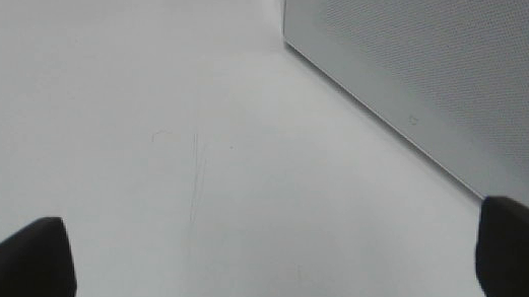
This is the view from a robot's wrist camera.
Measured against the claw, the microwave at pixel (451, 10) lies right.
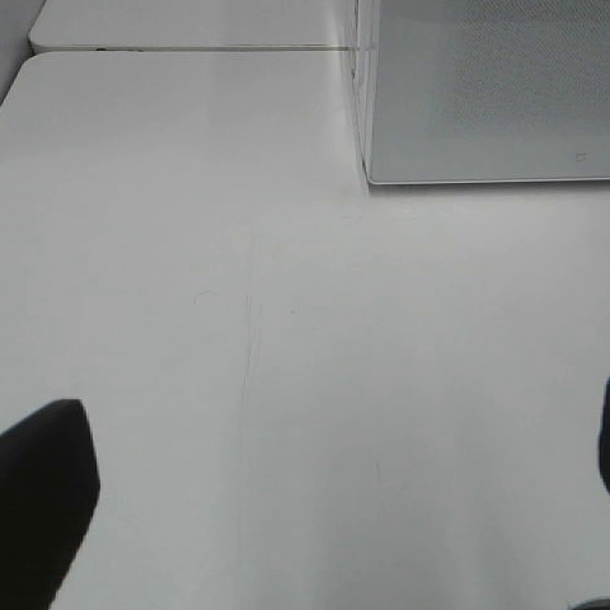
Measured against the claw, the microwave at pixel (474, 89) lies right.
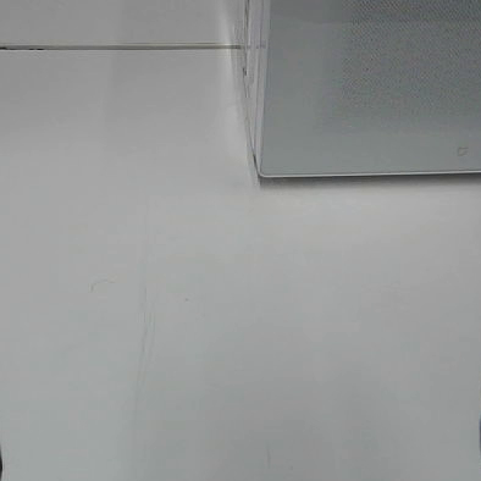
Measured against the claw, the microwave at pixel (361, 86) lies right.
